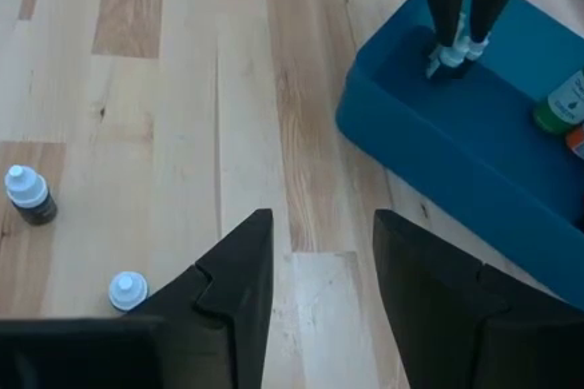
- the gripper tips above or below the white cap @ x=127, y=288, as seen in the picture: above
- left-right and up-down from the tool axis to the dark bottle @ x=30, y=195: 137 millimeters left; 41 millimeters down
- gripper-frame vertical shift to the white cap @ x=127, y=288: 71 millimeters down
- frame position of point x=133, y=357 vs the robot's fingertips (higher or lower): lower
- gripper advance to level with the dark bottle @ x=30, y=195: 99 millimeters
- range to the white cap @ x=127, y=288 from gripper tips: 125 millimeters
